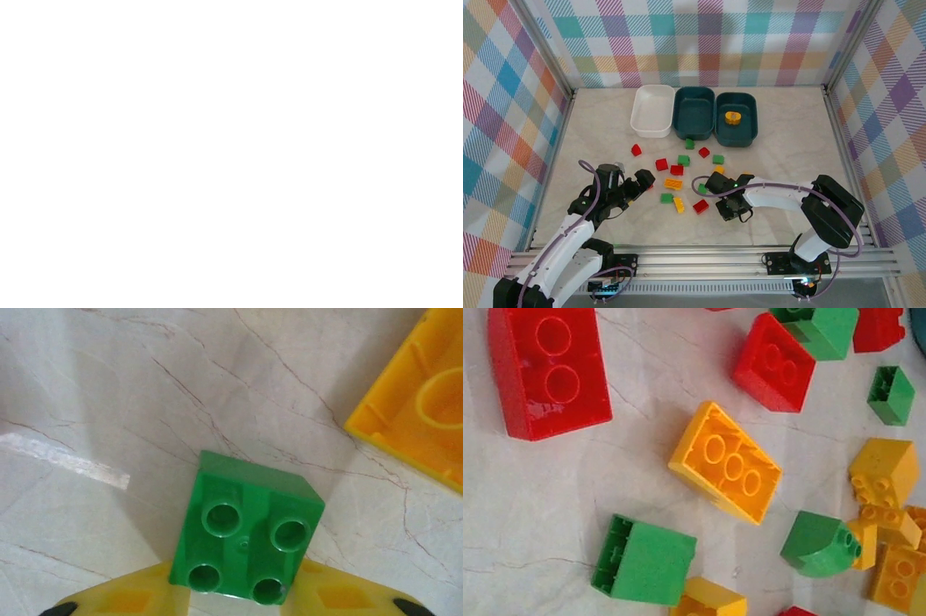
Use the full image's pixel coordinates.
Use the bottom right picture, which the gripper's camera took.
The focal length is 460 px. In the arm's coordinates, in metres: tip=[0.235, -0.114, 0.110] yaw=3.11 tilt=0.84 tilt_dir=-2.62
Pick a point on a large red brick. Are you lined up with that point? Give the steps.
Large red brick: pixel (548, 362)
Spot straight below the gripper: (496, 518)
Gap right in the picture ≈ 0.009 m
Gap up in the picture ≈ 0.054 m
Picture right, in the arm's axes = (cos(yaw), sin(yaw)) = (cos(3.11), sin(3.11)) = (-1.000, 0.032)
Picture up, in the arm's axes = (-sin(yaw), cos(yaw)) = (-0.032, -1.000)
Move = gap right × picture right + gap up × picture up = 0.009 × (-1.000, 0.032) + 0.054 × (-0.032, -1.000) = (-0.011, -0.054) m
Target = tip + move = (0.235, -0.114) + (-0.011, -0.054) = (0.224, -0.168) m
Distance to move = √((-0.011)² + (-0.054)²) = 0.055 m
Lined up (within 0.02 m)? 0.055 ≥ 0.02, so no
